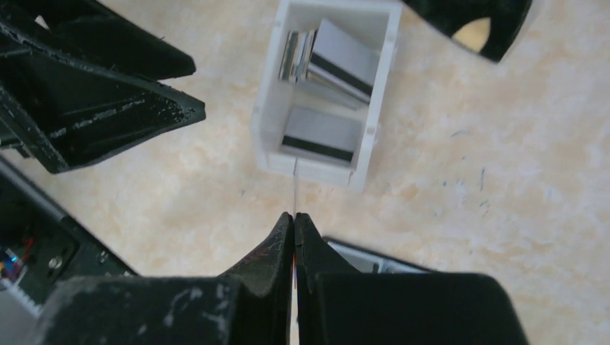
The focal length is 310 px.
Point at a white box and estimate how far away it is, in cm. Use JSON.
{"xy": [367, 19], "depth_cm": 30.6}
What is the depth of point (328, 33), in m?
0.308
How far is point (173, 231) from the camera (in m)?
0.396
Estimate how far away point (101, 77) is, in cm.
15.4
